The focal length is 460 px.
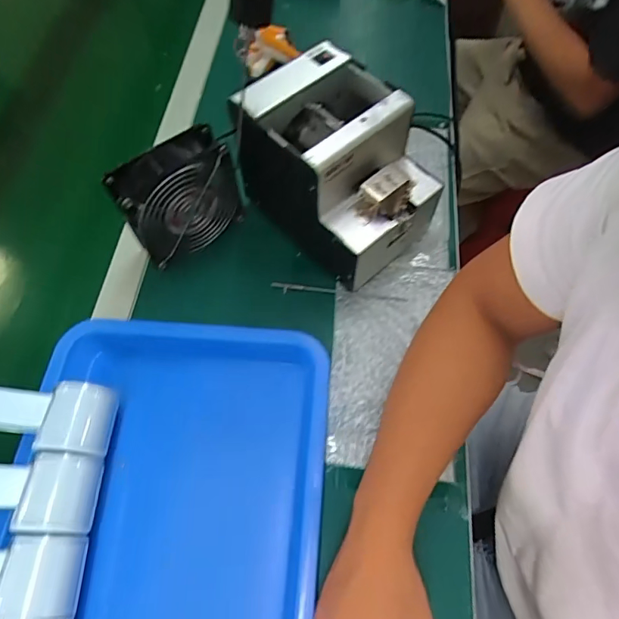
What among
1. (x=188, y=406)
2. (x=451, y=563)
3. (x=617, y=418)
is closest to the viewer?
(x=617, y=418)

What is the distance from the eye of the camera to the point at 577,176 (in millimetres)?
337

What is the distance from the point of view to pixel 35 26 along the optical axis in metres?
0.927

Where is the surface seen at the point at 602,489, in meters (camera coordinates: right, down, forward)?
(0.178, 0.109, 0.276)

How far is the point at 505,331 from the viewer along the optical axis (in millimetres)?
382

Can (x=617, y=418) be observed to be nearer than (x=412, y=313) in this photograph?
Yes

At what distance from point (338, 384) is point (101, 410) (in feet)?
0.702

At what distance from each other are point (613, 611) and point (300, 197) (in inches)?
14.76

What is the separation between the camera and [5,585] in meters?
0.324

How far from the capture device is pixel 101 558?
0.401 m

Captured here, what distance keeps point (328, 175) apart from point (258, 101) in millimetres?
128

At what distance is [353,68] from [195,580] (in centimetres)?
50.2

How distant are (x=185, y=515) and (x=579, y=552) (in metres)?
0.328

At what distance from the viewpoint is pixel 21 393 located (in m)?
0.387

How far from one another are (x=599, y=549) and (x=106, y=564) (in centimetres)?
38.3

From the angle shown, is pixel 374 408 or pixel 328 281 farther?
pixel 328 281

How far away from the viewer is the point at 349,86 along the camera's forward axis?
0.449 m

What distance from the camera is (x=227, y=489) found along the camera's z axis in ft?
1.463

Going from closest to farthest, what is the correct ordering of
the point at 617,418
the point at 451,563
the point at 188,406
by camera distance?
1. the point at 617,418
2. the point at 451,563
3. the point at 188,406

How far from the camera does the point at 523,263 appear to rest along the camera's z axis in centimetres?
35.4

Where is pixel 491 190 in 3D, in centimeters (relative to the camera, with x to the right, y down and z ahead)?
(36.6, -24.0, 91.6)

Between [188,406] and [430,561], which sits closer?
[430,561]

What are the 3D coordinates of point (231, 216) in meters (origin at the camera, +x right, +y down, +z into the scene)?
(-0.087, -0.104, 0.512)
